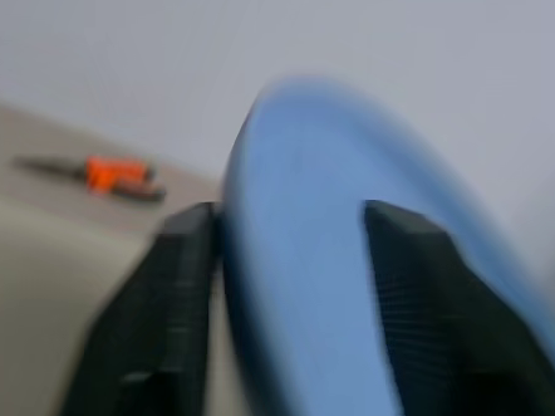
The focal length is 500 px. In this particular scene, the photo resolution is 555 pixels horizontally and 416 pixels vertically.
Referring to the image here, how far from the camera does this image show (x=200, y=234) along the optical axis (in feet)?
0.273

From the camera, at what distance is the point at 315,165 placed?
0.632 ft

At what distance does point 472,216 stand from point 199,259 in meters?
0.222

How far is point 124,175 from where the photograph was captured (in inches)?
20.79

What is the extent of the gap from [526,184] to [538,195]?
39 millimetres

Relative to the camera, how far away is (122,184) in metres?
0.514

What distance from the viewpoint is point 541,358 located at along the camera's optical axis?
7.1 centimetres

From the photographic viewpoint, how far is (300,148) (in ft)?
0.610

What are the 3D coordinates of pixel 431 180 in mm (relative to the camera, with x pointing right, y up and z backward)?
(80, 15, -265)

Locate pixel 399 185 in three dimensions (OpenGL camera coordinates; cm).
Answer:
(5.8, 1.1, -23.9)

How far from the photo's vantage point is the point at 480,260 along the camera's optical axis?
24.3 centimetres

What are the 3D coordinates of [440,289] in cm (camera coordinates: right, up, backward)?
(2.4, -1.2, -7.5)

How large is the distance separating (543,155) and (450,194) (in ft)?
2.246

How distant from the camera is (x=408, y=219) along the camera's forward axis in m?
0.095

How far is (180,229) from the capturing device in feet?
0.272
